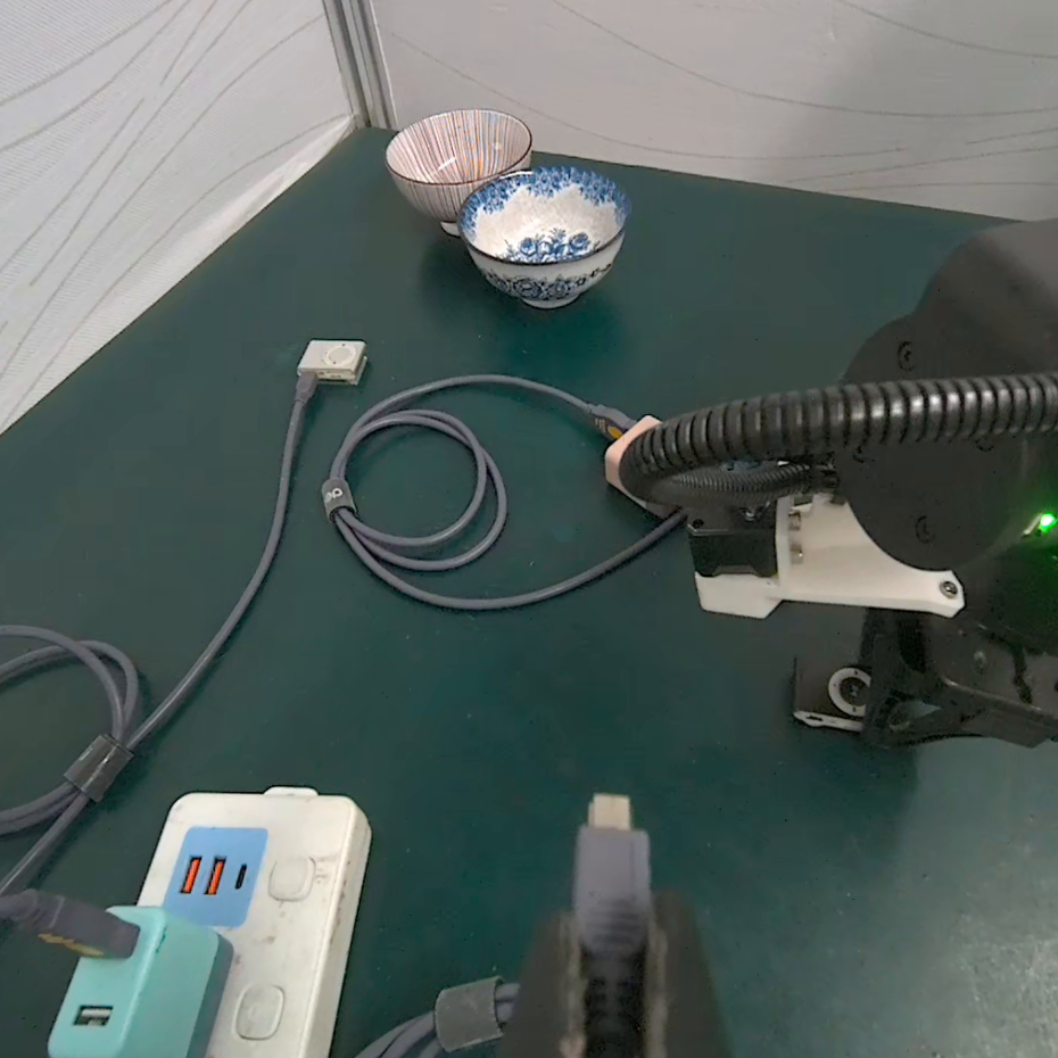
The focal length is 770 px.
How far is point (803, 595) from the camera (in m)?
0.263
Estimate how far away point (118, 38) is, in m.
0.542
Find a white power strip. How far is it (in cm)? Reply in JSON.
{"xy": [258, 866], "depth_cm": 29.5}
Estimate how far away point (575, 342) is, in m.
0.526
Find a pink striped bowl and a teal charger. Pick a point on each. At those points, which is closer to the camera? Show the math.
Pink striped bowl: pixel (455, 149), depth ≈ 62.2 cm
Teal charger: pixel (137, 1017), depth ≈ 22.8 cm
Comparison: 22.8 < 62.2
Answer: teal charger
